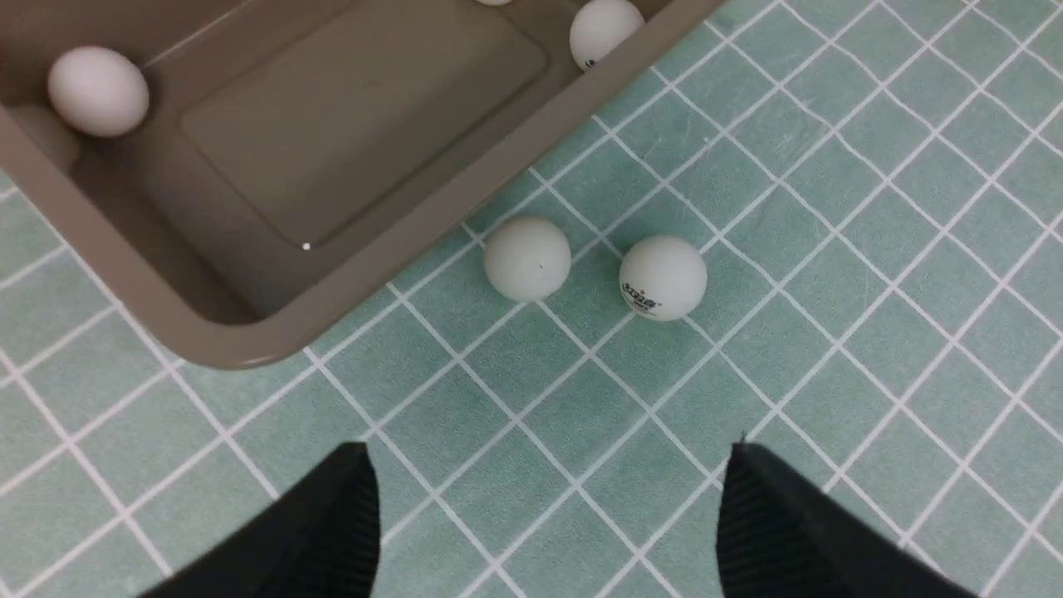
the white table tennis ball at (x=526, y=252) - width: 1.5 inches
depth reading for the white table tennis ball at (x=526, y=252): 12.8 inches
